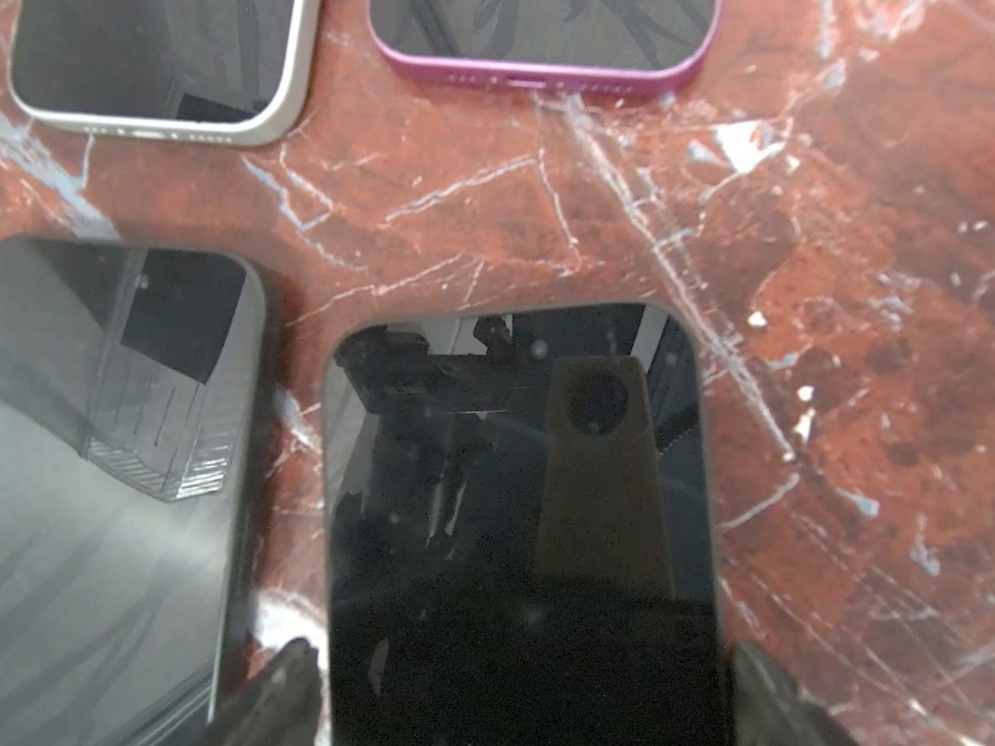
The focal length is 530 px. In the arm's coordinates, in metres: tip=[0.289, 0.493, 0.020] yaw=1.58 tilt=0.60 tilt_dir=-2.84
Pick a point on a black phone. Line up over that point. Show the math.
Black phone: pixel (519, 524)
Going straight down, the gripper lands at: (508, 665)
Offset right in the picture ≈ 0.002 m
Offset up in the picture ≈ 0.023 m
Picture right, in the arm's axes = (cos(yaw), sin(yaw)) = (cos(1.58), sin(1.58)) = (-0.009, 1.000)
Picture up, in the arm's axes = (-sin(yaw), cos(yaw)) = (-1.000, -0.009)
Move = offset right × picture right + offset up × picture up = 0.002 × (-0.009, 1.000) + 0.023 × (-1.000, -0.009) = (-0.023, 0.002) m
New position = tip + move = (0.289, 0.493) + (-0.023, 0.002) = (0.266, 0.495) m
Length of the move = √((-0.023)² + 0.002²) = 0.023 m
Lined up before the move (within 0.02 m)? 0.023 ≥ 0.02, so no
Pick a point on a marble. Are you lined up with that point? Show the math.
Marble: pixel (960, 377)
Going straight down, the gripper lands at: (508, 665)
Offset right in the picture ≈ 0.082 m
Offset up in the picture ≈ 0.048 m
Picture right, in the arm's axes = (cos(yaw), sin(yaw)) = (cos(1.58), sin(1.58)) = (-0.009, 1.000)
Picture up, in the arm's axes = (-sin(yaw), cos(yaw)) = (-1.000, -0.009)
Move = offset right × picture right + offset up × picture up = 0.082 × (-0.009, 1.000) + 0.048 × (-1.000, -0.009) = (-0.049, 0.082) m
New position = tip + move = (0.289, 0.493) + (-0.049, 0.082) = (0.240, 0.575) m
Length of the move = √((-0.049)² + 0.082²) = 0.096 m
Lined up (within 0.02 m)? 0.096 ≥ 0.02, so no
